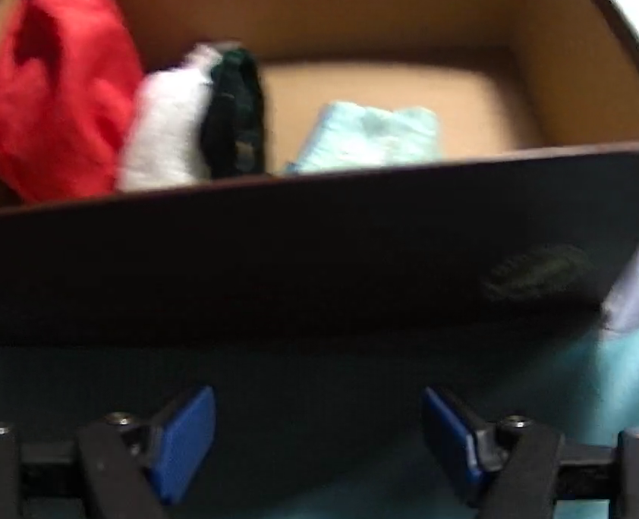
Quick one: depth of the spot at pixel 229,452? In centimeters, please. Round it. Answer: 23 centimeters.
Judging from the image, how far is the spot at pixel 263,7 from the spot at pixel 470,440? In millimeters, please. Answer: 305 millimeters.
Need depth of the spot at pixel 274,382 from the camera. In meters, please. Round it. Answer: 0.24 meters.
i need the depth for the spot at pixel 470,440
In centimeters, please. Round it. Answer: 10 centimeters.
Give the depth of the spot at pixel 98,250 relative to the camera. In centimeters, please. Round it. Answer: 18 centimeters.
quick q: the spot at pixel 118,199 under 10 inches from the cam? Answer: Yes.
